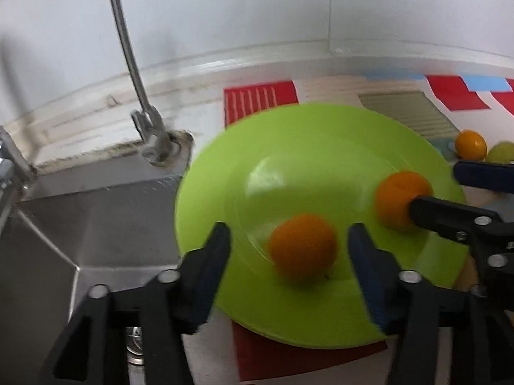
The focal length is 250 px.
Prompt: Would the gripper, opening to 5.8 cm, be too small for the orange seen at (302, 247)? (Y/N)
Response: N

Prompt: relative to the green plate seen at (282, 163), is the orange seen at (302, 247) down or up in the photo
Response: down

Prompt: The green plate seen at (282, 163) is where the orange seen at (302, 247) needs to go. Does it have to move closer to the camera or farther from the camera?
Response: farther

